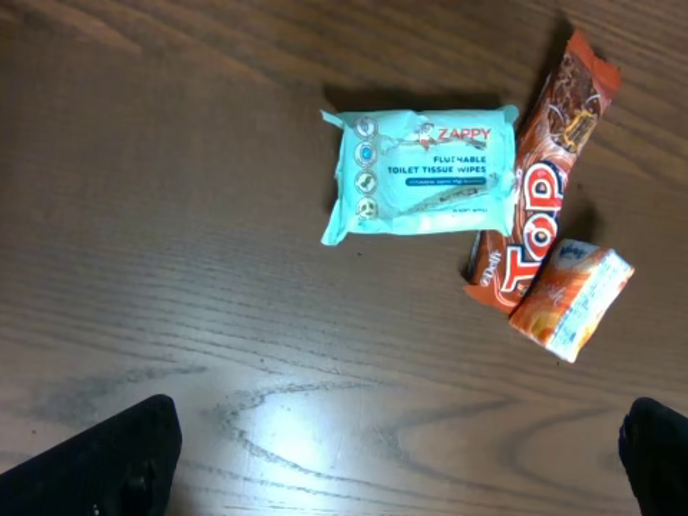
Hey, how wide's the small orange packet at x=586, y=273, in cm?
4.6 cm
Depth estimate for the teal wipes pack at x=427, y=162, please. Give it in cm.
27.4 cm
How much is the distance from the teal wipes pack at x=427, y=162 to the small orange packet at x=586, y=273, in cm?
11.8 cm
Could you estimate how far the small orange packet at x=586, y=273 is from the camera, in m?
0.285 m
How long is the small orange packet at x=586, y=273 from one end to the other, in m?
0.071 m
